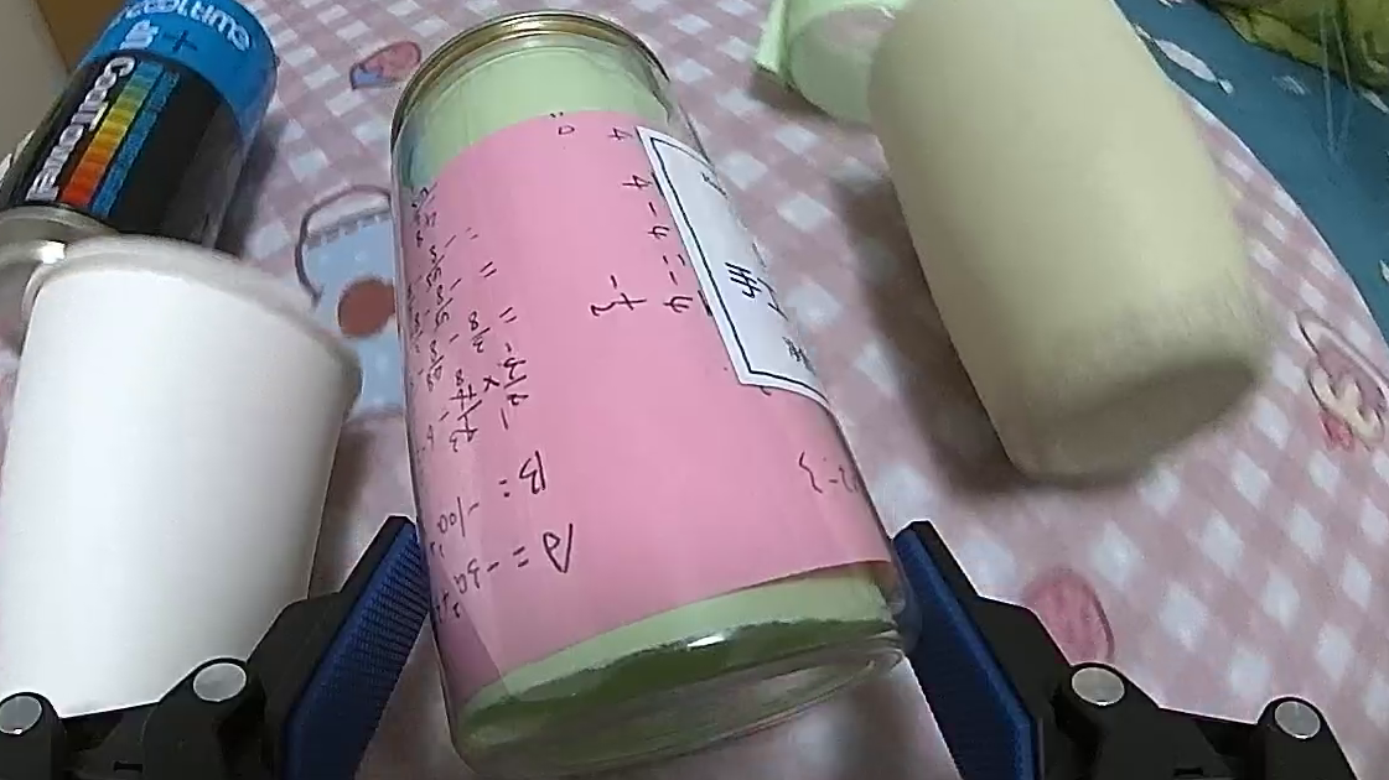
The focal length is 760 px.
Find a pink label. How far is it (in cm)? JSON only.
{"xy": [635, 403], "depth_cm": 9.1}
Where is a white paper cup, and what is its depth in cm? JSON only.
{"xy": [151, 452], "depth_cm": 9.3}
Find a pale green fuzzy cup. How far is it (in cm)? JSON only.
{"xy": [1056, 229], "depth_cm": 12.2}
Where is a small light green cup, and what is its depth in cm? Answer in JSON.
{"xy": [845, 19], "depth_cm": 19.9}
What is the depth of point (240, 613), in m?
0.094
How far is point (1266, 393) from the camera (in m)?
0.168
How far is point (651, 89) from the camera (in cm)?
14.5
